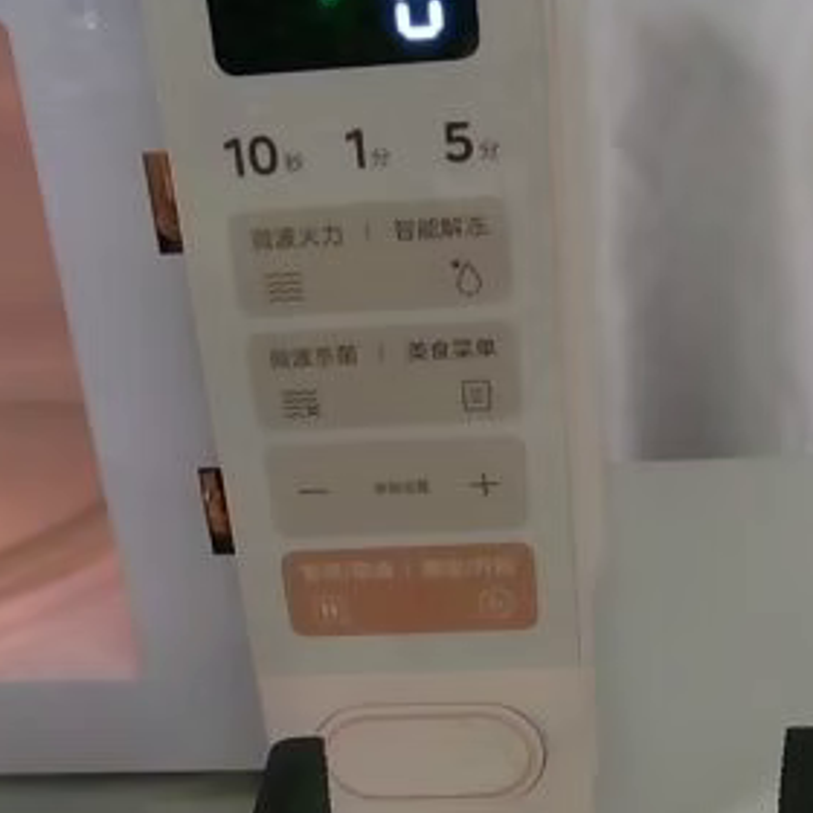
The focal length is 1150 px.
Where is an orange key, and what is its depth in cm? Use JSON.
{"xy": [407, 593], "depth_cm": 26.8}
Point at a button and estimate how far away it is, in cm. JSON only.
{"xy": [434, 756], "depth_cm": 28.5}
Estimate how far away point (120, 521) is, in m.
0.270
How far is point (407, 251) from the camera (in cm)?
23.9
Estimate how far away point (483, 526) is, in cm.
26.1
